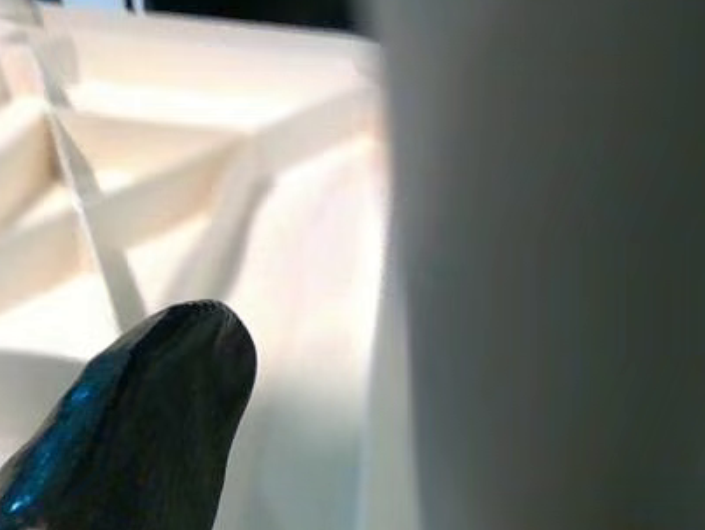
**Question:** By how much does the camera's distance to the spot at (x=209, y=480) exceed its distance to the spot at (x=177, y=401), in centimeters?
**Answer:** Something like 3.0 cm.

**Question:** I want to know how far the spot at (x=133, y=450) is from the camera. (Unit: centimeters)
**Answer:** Around 7.0 cm.

**Question:** Compare the depth of the spot at (x=153, y=383) and the spot at (x=2, y=84). Which is farther?
**Answer:** That's the spot at (x=2, y=84).

**Question:** How far into the scene is the spot at (x=27, y=494), counting from the camera, in centimeters?
**Answer:** Somewhere near 6.7 cm.

